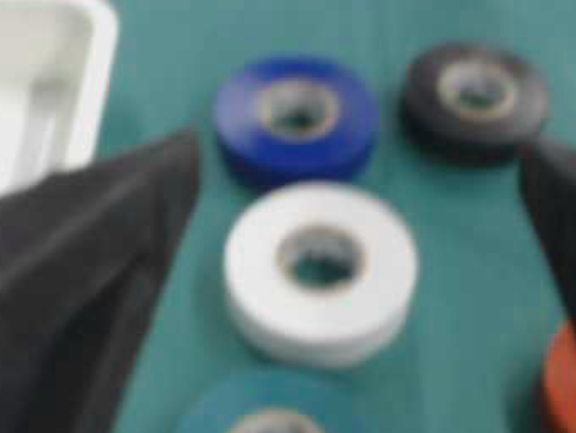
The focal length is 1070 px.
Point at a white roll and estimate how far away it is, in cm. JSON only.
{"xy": [330, 324], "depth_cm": 40.5}
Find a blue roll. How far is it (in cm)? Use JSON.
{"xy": [297, 118], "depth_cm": 49.9}
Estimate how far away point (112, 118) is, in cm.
50.0
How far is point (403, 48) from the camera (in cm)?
55.5
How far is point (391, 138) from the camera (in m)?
0.506
